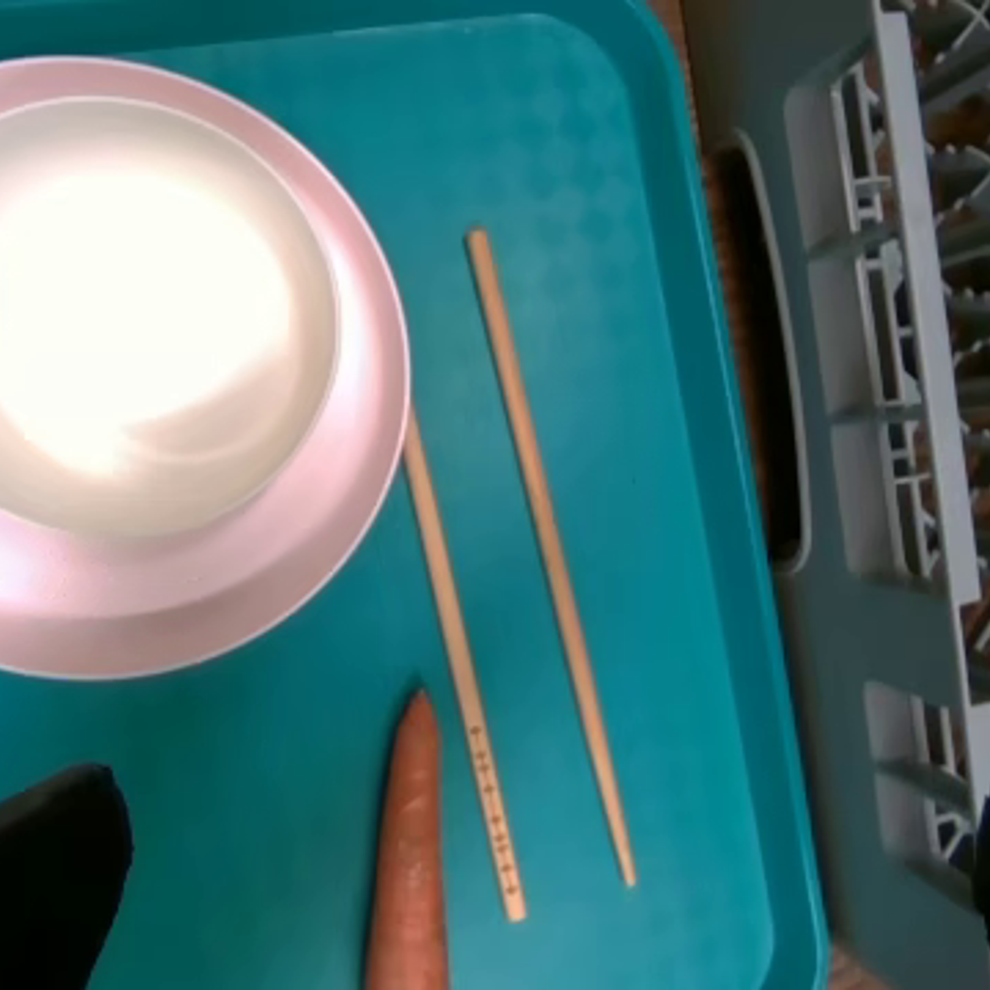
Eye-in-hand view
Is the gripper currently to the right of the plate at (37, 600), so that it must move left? yes
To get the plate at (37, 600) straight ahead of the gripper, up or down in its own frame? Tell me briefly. Move down.
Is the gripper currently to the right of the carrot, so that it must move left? yes
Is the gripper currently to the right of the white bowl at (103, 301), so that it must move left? yes
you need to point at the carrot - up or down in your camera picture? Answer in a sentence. For pointing at the carrot, the required shift in the wrist image is down.
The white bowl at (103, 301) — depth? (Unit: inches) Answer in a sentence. In this image, the depth of the white bowl at (103, 301) is roughly 11.1in.
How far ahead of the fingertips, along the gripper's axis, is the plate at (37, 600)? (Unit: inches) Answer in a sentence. Along the tool axis, the plate at (37, 600) sits beyond the tool tip by 6.5in.
